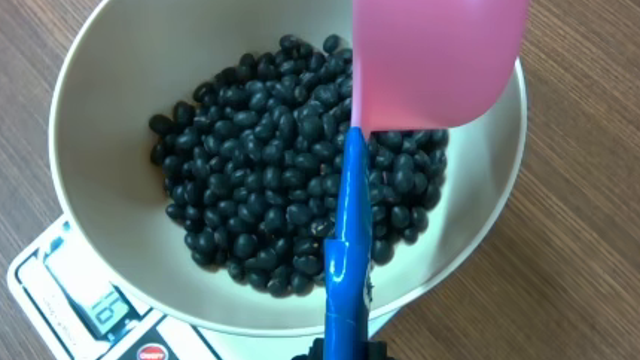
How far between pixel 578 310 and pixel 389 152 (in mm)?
126

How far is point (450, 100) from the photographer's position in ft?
0.373

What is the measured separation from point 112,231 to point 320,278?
3.28 inches

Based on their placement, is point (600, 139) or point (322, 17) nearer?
point (322, 17)

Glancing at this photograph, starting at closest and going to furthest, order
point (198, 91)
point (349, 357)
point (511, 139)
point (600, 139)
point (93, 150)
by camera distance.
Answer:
point (349, 357), point (511, 139), point (93, 150), point (198, 91), point (600, 139)

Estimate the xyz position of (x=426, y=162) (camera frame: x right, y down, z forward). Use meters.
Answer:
(0.047, -0.007, 0.211)

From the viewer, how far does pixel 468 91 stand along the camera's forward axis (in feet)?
0.370

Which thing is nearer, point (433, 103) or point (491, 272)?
point (433, 103)

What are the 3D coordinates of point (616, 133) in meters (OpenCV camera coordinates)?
(0.167, -0.026, 0.262)

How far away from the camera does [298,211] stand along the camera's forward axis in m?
0.203

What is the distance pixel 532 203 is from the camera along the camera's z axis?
252 mm

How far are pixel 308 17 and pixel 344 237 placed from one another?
0.575 feet

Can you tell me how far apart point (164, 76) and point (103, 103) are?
0.035 m

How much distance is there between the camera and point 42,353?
0.252 m

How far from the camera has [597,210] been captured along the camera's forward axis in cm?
24.7

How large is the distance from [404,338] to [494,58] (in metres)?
0.165

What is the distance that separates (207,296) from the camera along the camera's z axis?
18.2 centimetres

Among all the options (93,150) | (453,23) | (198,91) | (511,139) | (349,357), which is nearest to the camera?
(349,357)

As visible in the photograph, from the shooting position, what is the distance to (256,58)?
24.8 cm

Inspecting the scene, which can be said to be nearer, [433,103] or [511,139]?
[433,103]

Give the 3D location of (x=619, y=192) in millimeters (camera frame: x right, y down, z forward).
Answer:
(162, 7, 250)

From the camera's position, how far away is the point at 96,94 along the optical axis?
19.7 cm

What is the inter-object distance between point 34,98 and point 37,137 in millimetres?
27
